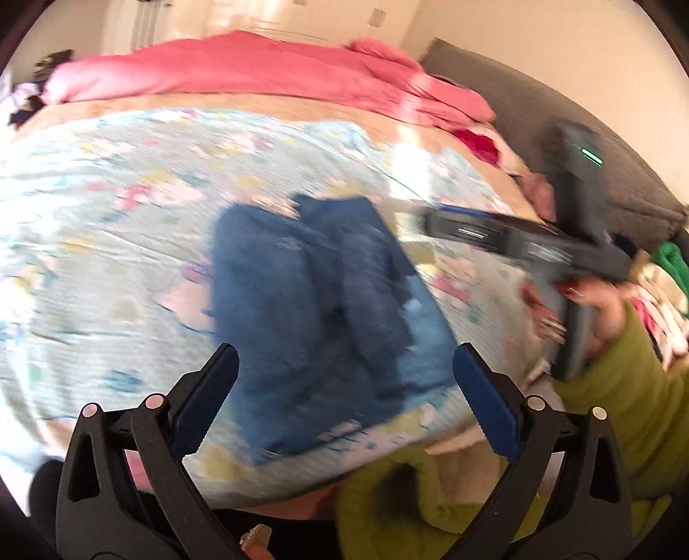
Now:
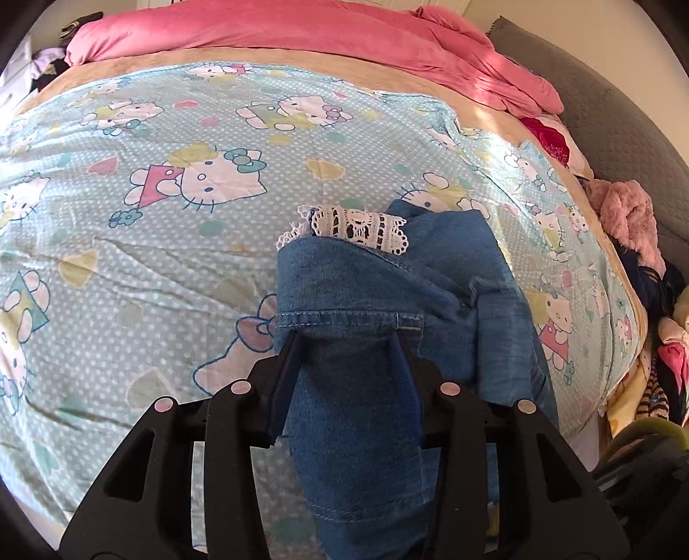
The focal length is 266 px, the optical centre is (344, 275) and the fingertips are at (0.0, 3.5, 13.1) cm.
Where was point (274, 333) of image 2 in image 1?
[210, 273]
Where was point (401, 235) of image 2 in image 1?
[296, 212]
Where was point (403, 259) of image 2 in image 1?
[292, 221]
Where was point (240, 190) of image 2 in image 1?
[190, 198]
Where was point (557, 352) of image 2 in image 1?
[453, 295]
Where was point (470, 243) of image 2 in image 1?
[346, 212]
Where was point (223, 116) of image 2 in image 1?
[178, 151]
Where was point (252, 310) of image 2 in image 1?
[196, 262]
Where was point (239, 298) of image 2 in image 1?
[188, 256]
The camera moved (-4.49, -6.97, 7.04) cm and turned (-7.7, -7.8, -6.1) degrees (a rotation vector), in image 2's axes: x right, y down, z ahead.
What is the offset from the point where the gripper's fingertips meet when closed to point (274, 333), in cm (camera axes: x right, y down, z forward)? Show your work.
Match in image 1: (210, 273)
Lens distortion: small
Corrected for the turn = (210, 273) rotated by (7.7, 7.8, 6.1) degrees = (254, 226)
Parallax in y = 226 − 333 = -107 px
Pixels from centre = 226 − 275 = -49 px
Depth = (focal length × move down − pixels from centre × move ahead) ÷ parallax = (266 × (-6.97) − (-49) × 7.04) ÷ (-107) = (-1854.02 − (-344.96)) ÷ (-107) = -1509.06 ÷ (-107) = 14.1 cm
Right of the camera ≈ -3.8 cm
Down from the camera ≈ 3.2 cm
From the fingertips = (right, down, depth) − fingertips = (-3.8, 3.2, 14.1) − (0.0, 3.5, 13.1) = (-3.8, -0.3, 1.0) cm
Between the fingers? maybe
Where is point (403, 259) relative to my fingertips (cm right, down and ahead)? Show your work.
Match in image 1: (292, 221)
Lens distortion: small
Corrected for the turn = (292, 221) rotated by (7.7, 7.8, 6.1) degrees = (336, 180)
Parallax in y = 180 − 259 = -79 px
Pixels from centre = 180 − 275 = -95 px
Depth = (focal length × move down − pixels from centre × move ahead) ÷ parallax = (266 × (-6.97) − (-95) × 7.04) ÷ (-79) = (-1854.02 − (-668.8)) ÷ (-79) = -1185.22 ÷ (-79) = 15.0 cm
Right of the camera = (x − centre x) × depth ÷ focal length = (403 − 344) × 15.0 ÷ 266 = 3.3 cm
Down from the camera = (y − centre y) × depth ÷ focal length = (259 − 275) × 15.0 ÷ 266 = -0.9 cm
From the fingertips = (right, down, depth) − fingertips = (3.3, -0.9, 15.0) − (0.0, 3.5, 13.1) = (3.3, -4.4, 1.9) cm
Between the fingers? no
